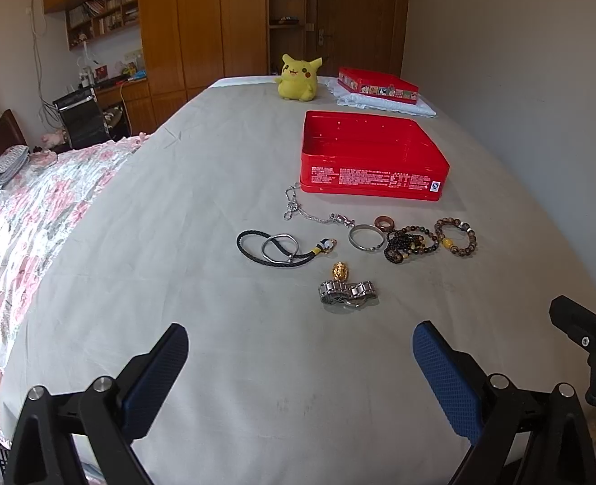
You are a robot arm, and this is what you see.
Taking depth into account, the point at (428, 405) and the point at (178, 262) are 12.8 inches apart.
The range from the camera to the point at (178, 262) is 12.9 inches.
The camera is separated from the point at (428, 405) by 8.0 inches.
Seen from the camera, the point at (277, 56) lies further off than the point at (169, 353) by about 78.4 inches.
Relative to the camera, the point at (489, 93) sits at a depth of 44.6 inches.
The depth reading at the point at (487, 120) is 47.8 inches.
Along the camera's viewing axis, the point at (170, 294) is 11.5 inches out.
